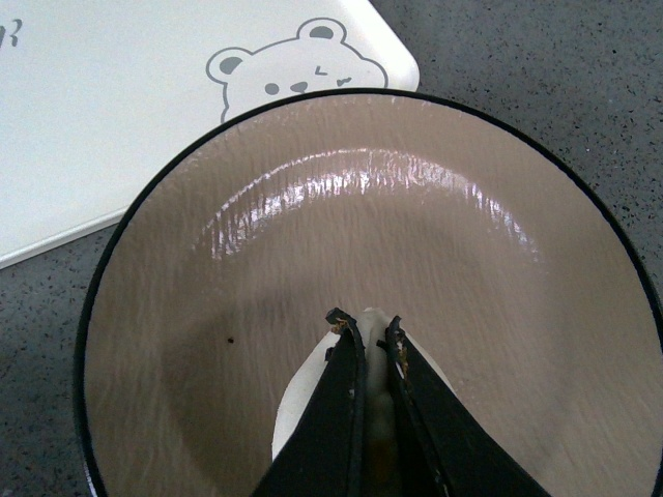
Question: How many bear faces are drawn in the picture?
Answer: One

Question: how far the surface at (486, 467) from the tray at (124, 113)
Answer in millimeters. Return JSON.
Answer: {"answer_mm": 289}

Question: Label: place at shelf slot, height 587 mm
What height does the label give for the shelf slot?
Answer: 587 mm

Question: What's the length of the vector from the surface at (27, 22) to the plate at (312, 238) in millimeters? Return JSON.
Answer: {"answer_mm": 309}

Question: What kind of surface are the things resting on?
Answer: They are on a dark grey, speckled surface.

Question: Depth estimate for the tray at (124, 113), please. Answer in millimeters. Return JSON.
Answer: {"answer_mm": 268}

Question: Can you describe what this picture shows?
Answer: Dark gripper fingers hold a pale object over a round beige plate with a dark rim, beside a white board with a cartoon bear on it.

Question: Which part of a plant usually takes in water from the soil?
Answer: The roots

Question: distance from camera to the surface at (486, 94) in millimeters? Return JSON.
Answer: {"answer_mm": 258}

